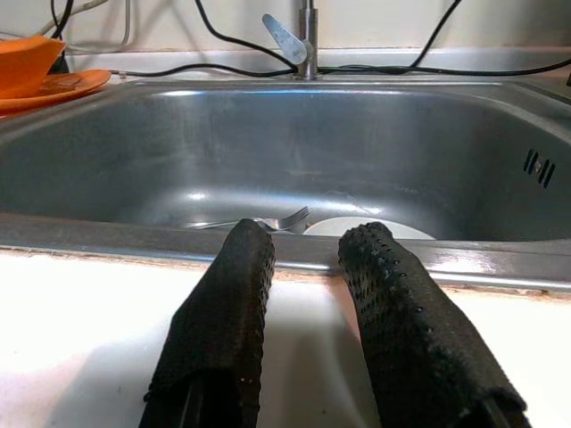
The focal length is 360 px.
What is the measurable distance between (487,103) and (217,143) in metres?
0.344

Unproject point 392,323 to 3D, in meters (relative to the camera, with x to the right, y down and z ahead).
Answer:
(0.020, 0.022, 0.069)

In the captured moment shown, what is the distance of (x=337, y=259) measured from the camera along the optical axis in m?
0.114

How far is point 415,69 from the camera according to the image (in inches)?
20.45

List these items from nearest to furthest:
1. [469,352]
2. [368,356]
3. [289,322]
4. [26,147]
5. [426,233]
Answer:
[469,352]
[368,356]
[289,322]
[26,147]
[426,233]

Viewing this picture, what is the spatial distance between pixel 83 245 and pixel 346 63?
1.650 feet

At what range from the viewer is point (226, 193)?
53.4 cm

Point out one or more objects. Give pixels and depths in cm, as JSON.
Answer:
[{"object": "tap", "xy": [300, 40], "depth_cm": 47.8}]

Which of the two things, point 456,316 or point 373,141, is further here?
point 373,141

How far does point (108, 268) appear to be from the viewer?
0.128 meters

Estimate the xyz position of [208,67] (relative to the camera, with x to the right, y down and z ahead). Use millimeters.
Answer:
(-125, -229, 572)

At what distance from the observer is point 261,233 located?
0.331 ft

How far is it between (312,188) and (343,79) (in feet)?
0.519

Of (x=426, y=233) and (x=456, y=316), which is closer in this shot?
(x=456, y=316)

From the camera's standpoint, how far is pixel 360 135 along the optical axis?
0.479 metres

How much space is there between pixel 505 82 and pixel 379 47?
18.4 centimetres

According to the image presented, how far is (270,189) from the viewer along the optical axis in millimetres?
530

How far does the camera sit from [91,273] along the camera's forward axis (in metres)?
0.127
